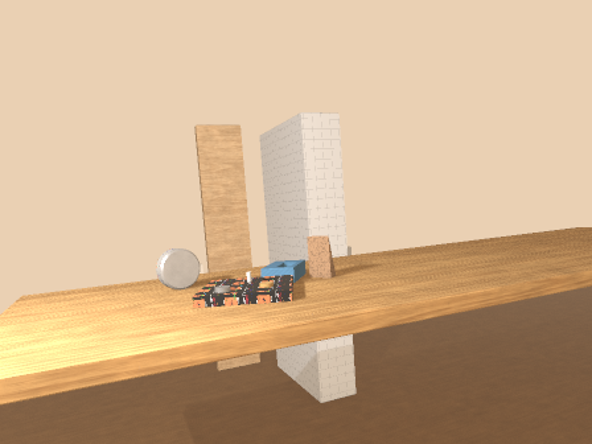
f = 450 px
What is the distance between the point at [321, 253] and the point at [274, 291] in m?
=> 0.236
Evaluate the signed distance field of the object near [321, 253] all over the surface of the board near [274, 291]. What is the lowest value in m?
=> 0.077
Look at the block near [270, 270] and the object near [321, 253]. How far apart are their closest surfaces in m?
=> 0.020
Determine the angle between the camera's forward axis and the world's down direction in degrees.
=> 88
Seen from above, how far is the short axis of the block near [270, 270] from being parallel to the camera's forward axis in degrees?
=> 78
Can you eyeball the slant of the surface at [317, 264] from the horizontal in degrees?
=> 90
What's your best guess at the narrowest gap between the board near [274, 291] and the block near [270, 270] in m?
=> 0.012
